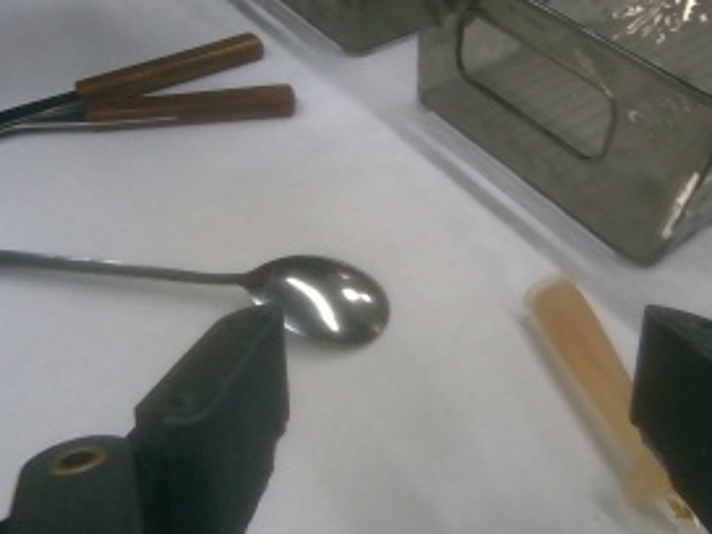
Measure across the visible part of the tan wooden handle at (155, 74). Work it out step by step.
Actual size ≈ 9.4 cm
Opposite edges: (81, 96), (259, 44)
Size in pixels = √((259 - 81)² + (96 - 44)²) = 185 px
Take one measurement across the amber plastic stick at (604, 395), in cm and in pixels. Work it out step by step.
Actual size ≈ 7.9 cm
Opposite edges: (548, 283), (657, 499)
Size in pixels = √((657 - 548)² + (499 - 283)²) = 242 px
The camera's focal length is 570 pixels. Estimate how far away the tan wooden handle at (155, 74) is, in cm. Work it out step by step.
Distance from the camera = focal length × actual size / size in pixels = 570 × 9.4 / 185 = 29.0 cm
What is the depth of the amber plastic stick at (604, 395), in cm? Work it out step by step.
Distance from the camera = focal length × actual size / size in pixels = 570 × 7.9 / 242 = 18.6 cm
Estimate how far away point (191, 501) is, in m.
0.07
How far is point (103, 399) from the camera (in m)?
0.19
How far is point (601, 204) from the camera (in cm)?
22.2
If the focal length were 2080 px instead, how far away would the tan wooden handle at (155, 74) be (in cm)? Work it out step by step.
Distance from the camera = focal length × actual size / size in pixels = 2080 × 9.4 / 185 = 105.7 cm
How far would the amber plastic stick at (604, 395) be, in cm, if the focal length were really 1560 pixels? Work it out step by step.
Distance from the camera = focal length × actual size / size in pixels = 1560 × 7.9 / 242 = 50.9 cm
